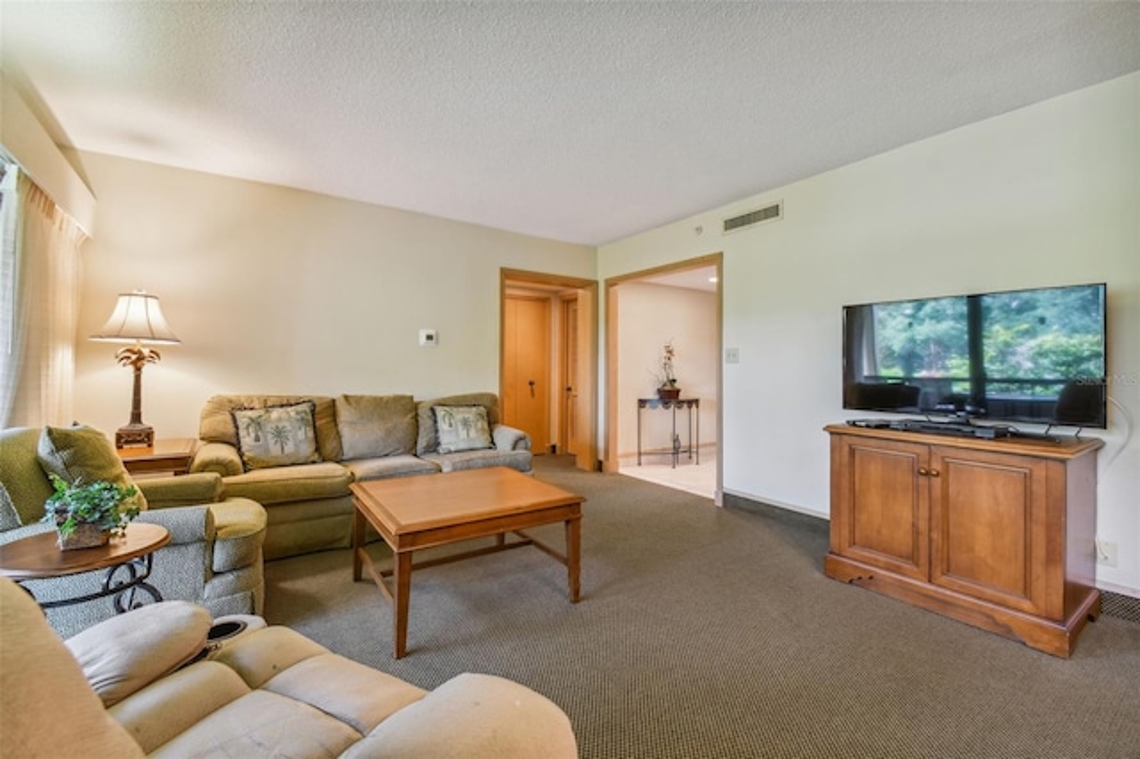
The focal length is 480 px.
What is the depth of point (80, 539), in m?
1.542
